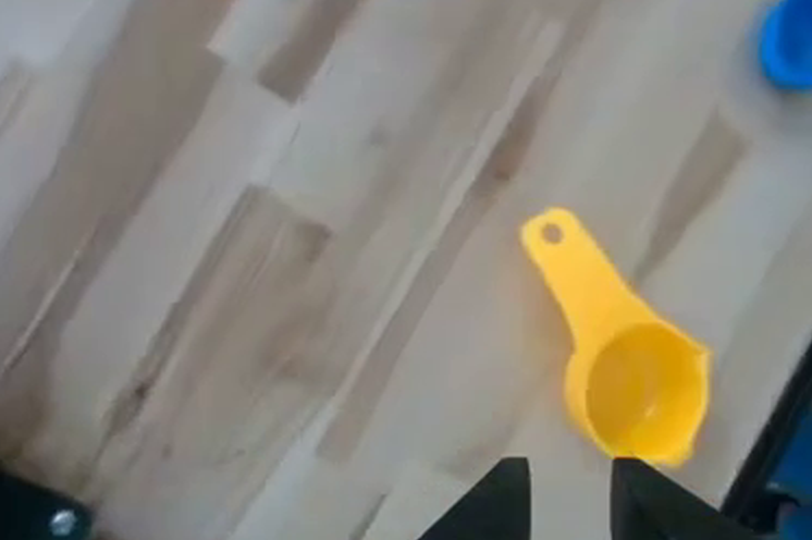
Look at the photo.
Would a rule saying the gripper must be to the right of the yellow measuring cup, in the camera's view, be satisfied?
=> No
Is the strip of image to the left of the yellow measuring cup wider than the strip to its right?
=> Yes
